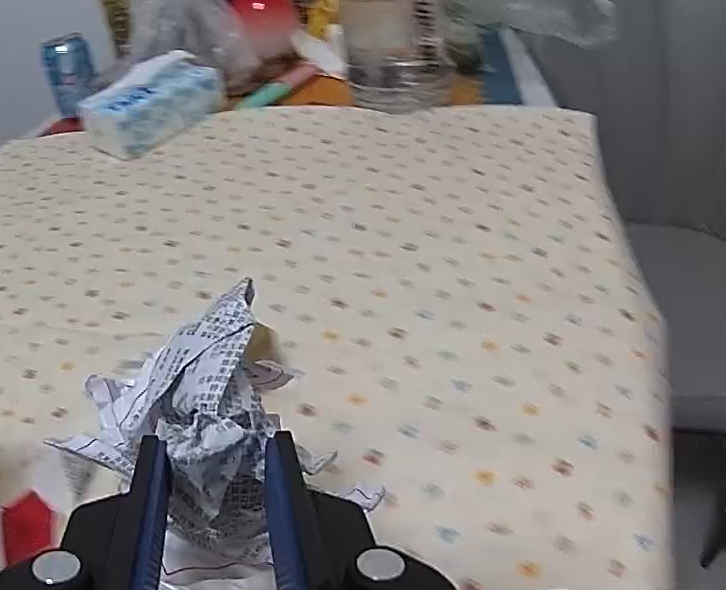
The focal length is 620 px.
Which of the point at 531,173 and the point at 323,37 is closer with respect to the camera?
the point at 531,173

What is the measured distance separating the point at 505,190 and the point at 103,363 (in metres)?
0.325

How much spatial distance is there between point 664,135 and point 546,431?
0.803 metres

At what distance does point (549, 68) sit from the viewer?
85.1 cm

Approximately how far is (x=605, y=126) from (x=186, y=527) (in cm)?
93.5

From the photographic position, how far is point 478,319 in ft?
1.173

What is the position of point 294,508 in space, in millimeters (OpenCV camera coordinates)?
(-10, 33, 92)

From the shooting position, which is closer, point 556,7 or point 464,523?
point 464,523

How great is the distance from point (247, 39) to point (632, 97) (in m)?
0.602

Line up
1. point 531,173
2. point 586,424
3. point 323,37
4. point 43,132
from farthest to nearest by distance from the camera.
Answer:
1. point 323,37
2. point 43,132
3. point 531,173
4. point 586,424

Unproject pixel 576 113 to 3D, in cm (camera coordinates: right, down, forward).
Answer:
(22.5, -17.9, 58.2)

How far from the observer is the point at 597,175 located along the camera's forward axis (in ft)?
1.651

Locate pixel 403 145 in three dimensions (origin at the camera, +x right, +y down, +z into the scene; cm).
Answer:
(4.0, -13.6, 55.5)

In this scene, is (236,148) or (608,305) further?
(236,148)

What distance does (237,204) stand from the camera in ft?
1.615

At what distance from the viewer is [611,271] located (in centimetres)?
38.7

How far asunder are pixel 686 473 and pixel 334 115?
974 millimetres

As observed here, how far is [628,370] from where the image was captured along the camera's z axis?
0.316 metres

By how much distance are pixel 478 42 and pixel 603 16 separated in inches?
7.31

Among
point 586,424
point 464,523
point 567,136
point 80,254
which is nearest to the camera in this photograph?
point 464,523

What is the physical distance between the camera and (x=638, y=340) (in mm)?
335

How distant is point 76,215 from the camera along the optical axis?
50.6 cm

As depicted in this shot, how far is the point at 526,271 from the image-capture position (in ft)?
1.287
